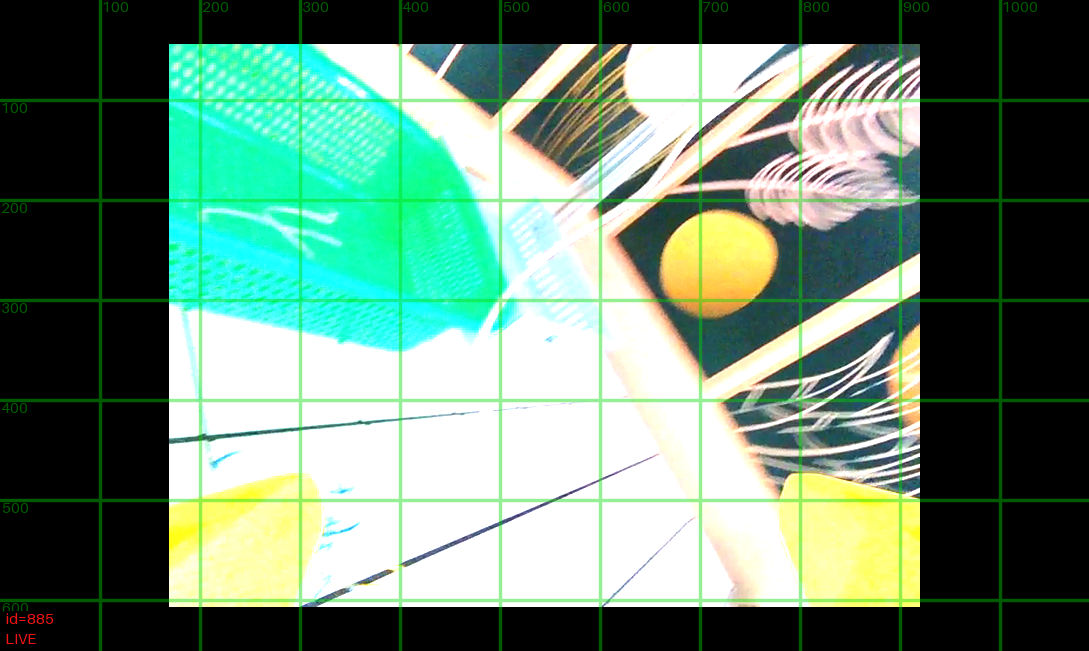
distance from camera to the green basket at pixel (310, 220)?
40.4 centimeters
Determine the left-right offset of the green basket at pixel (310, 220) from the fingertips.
20.7 centimeters left
